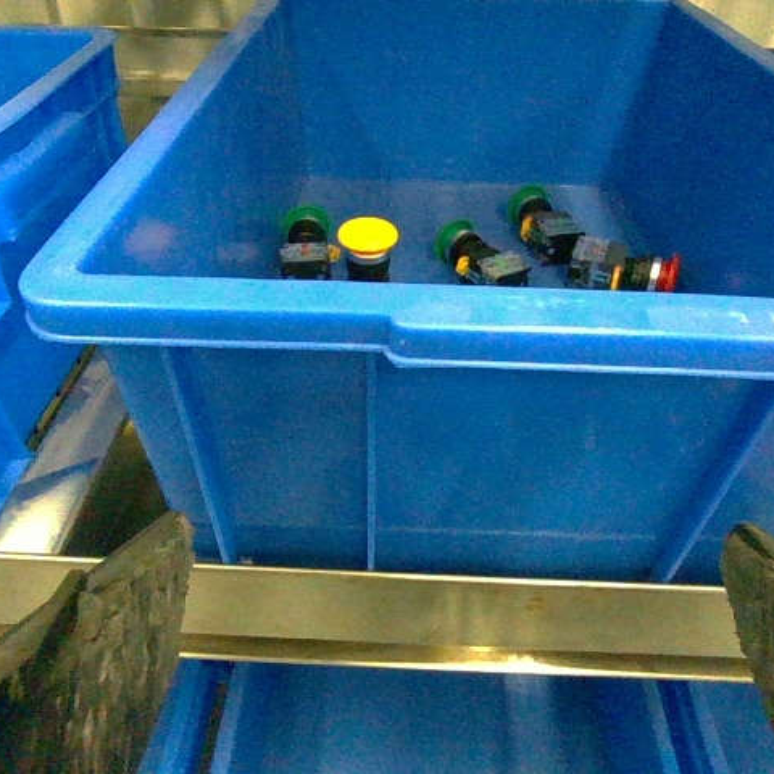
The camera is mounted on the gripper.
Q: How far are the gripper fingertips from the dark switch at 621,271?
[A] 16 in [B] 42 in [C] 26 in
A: A
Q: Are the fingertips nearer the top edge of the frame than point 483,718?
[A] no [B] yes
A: B
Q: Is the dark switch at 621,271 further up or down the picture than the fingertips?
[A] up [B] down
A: A
